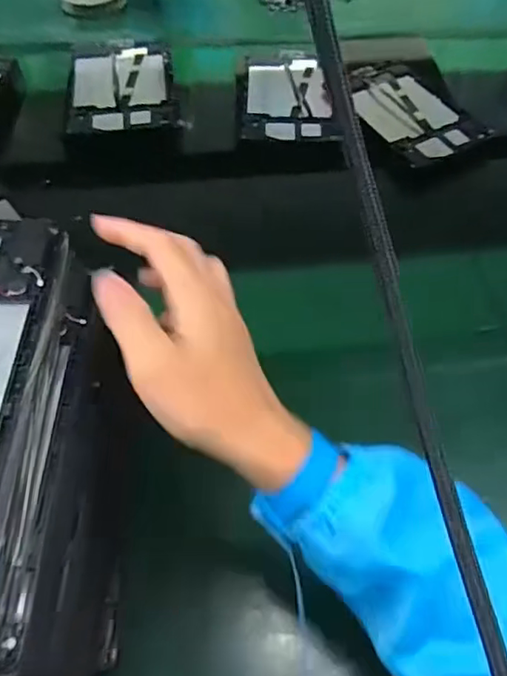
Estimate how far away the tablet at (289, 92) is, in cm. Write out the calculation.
Opposite edges: (238, 101), (331, 101)
Actual span ≈ 14.4 cm
Apparent span = 331 − 238 = 93 px
Focal length ≈ 570 px
Distance from the camera = focal length × actual span ÷ apparent span = 570 × 14.4 ÷ 93 = 88.3 cm
